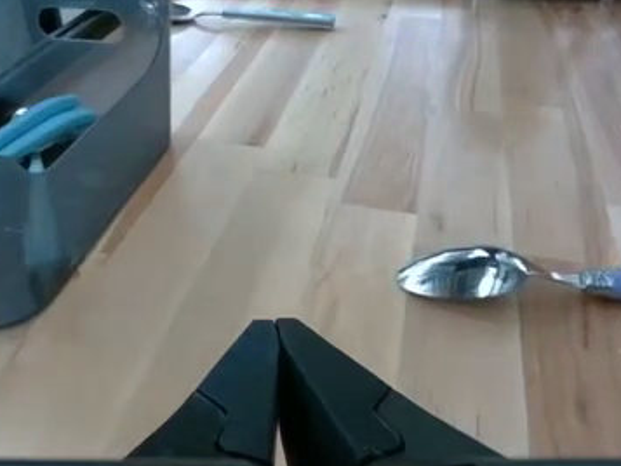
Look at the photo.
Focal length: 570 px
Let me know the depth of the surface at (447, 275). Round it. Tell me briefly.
Its depth is about 25 cm.
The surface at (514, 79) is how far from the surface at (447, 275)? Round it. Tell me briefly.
The distance is about 22 cm.
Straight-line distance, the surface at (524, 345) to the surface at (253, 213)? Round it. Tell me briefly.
Looks like 14 cm.
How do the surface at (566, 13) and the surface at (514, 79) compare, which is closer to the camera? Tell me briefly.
The surface at (514, 79), it seems.
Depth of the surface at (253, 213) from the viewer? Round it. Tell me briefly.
Around 29 cm.
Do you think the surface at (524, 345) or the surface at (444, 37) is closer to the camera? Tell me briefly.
It looks like the surface at (524, 345) is nearer.
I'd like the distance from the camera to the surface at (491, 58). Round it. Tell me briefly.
The surface at (491, 58) sits about 44 cm away.
